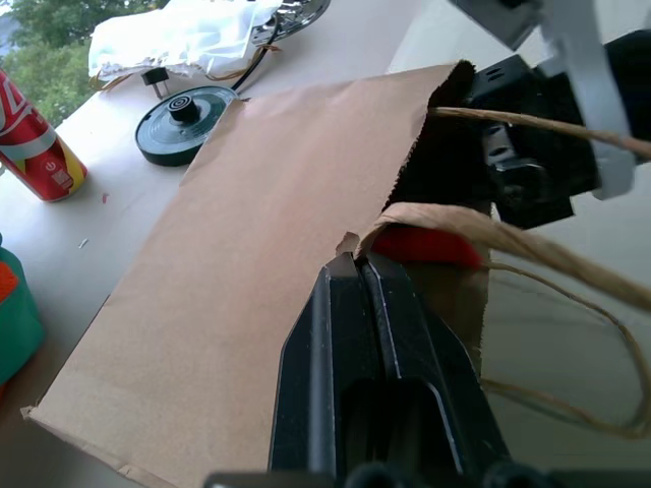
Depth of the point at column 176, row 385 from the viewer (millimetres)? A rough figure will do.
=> 129
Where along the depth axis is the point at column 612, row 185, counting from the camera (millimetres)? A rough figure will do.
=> 134
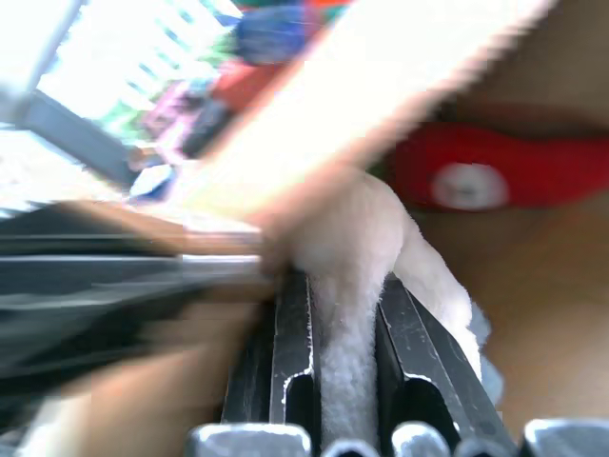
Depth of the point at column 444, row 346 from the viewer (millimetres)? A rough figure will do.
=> 64
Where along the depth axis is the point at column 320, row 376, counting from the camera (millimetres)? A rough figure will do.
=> 65
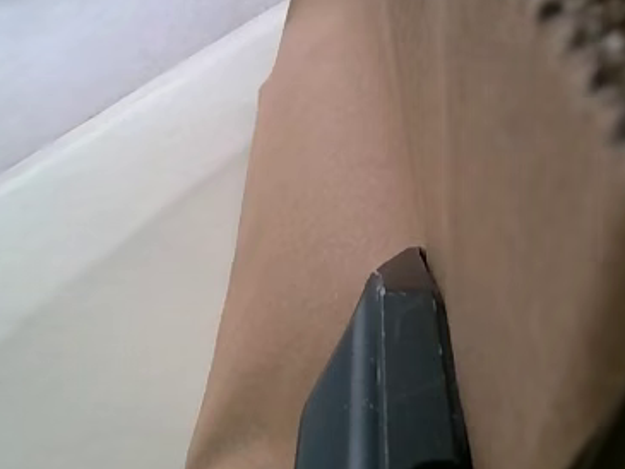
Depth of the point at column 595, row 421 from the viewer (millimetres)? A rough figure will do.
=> 59
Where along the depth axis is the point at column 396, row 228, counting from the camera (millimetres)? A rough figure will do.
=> 116
